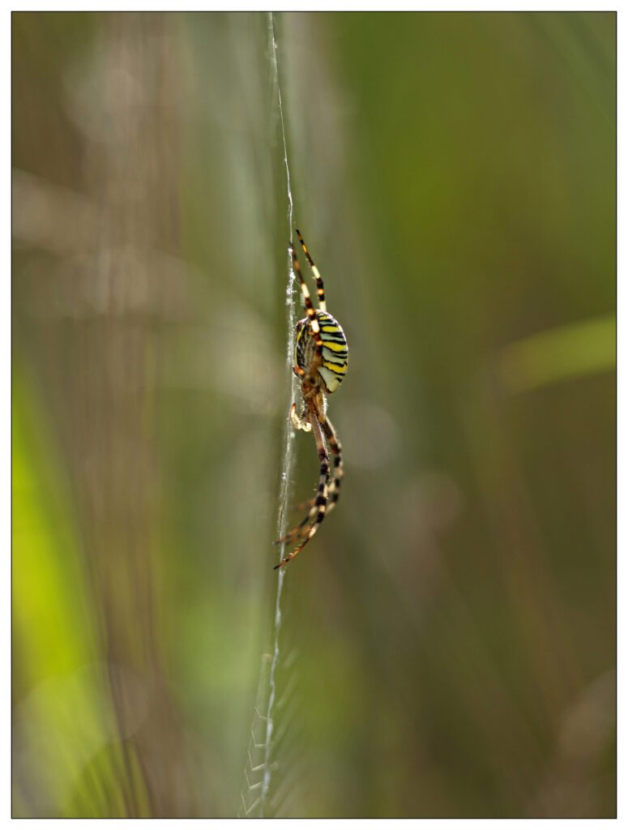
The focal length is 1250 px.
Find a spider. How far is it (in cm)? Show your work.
Location: (316, 384)
Endpoints: (284, 566), (299, 233)
Size in pixels = sqrt((299 - 284)^2 + (566 - 233)^2) = 333 px
True size: about 4.1 cm
Depth = focal length * true size / size in pixels = 1250 * 4.1 / 333 = 15.4 cm
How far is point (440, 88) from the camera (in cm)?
19.3
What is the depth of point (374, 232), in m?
0.18
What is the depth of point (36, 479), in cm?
15.6
